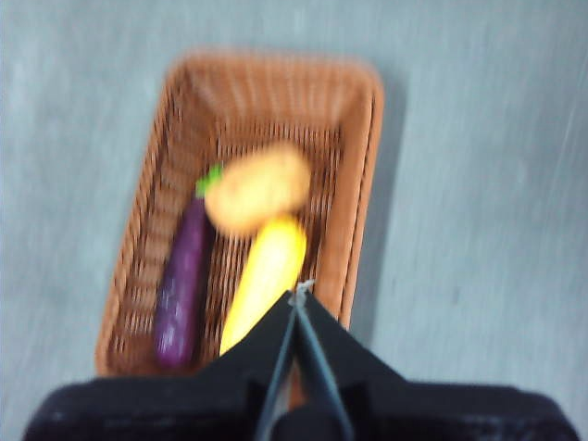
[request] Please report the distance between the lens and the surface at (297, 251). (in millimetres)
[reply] 341 mm.
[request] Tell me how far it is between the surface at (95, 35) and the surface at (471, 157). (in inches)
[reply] 16.6 in.
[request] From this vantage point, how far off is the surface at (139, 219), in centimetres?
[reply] 35.0 cm.
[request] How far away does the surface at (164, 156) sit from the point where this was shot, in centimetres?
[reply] 37.0 cm.
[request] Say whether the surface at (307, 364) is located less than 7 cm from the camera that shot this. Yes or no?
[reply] No.
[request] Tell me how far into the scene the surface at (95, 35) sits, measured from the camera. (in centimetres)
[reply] 47.2 cm.
